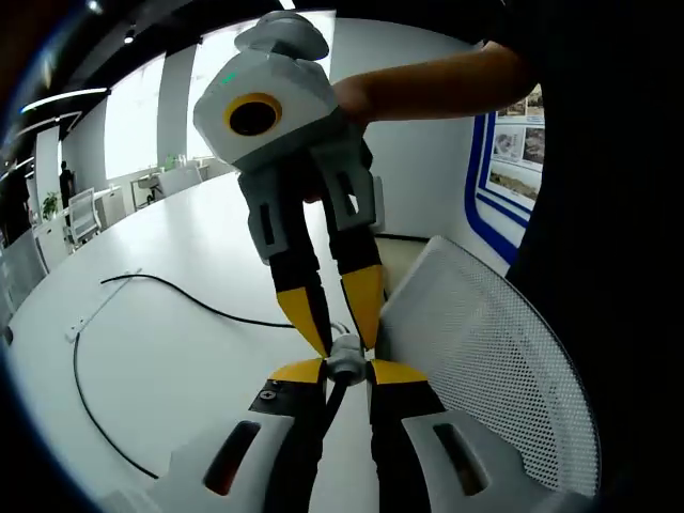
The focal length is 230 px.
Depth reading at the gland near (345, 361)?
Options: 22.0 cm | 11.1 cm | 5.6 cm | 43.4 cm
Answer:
11.1 cm
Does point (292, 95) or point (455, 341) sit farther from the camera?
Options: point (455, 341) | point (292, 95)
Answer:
point (455, 341)
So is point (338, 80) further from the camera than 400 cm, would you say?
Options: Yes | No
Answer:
No
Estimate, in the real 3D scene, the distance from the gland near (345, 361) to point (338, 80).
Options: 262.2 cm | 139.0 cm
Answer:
262.2 cm
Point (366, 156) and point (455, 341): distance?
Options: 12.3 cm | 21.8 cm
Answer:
21.8 cm
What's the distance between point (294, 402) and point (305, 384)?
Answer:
1.3 cm.
